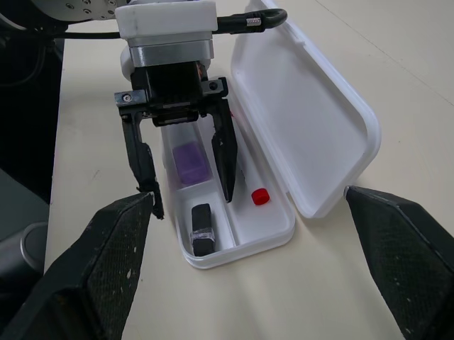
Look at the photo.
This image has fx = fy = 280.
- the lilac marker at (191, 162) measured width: 27 mm
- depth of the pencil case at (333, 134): 177 mm
